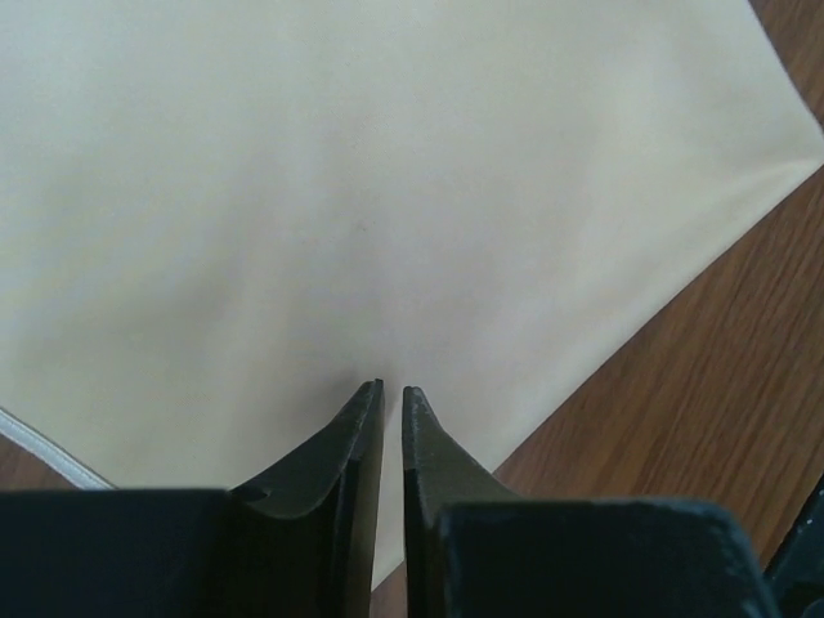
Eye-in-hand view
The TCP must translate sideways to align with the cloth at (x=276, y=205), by 3.5 centimeters to the left.
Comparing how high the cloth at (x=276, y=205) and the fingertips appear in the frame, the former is higher.
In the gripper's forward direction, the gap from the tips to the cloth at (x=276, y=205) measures 4.3 centimeters.
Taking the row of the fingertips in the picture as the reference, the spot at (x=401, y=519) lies below it.
